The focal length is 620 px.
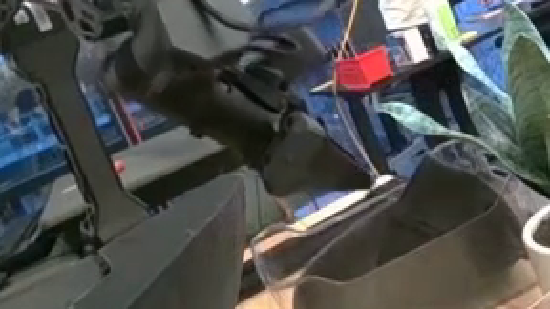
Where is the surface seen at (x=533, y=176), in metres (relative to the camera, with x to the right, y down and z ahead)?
(0.182, 0.016, 0.418)

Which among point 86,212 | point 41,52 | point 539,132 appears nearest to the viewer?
point 539,132

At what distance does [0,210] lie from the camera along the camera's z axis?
3.662 meters

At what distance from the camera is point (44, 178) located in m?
3.663

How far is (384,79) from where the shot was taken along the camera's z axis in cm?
242.9

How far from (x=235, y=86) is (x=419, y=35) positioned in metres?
2.163

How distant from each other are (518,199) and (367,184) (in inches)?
5.52

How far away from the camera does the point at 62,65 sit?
0.677 metres

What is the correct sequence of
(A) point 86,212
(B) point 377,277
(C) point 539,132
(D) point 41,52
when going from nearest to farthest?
1. (C) point 539,132
2. (B) point 377,277
3. (D) point 41,52
4. (A) point 86,212

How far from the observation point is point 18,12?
615 mm

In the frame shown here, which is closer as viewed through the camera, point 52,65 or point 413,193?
point 413,193

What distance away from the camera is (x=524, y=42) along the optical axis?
0.351 m

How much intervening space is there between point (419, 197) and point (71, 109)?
39.0 cm

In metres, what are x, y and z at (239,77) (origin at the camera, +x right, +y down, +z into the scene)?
(-0.024, -0.058, 0.458)

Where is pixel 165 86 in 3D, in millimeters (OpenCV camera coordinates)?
(-72, -46, 425)

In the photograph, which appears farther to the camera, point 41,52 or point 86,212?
point 86,212

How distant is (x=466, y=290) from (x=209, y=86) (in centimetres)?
28.6

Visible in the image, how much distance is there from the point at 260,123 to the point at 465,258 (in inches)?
8.54

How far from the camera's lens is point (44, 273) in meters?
1.102

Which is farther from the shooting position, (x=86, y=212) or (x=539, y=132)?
(x=86, y=212)

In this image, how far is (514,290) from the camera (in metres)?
0.541

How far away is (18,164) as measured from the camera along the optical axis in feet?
11.920
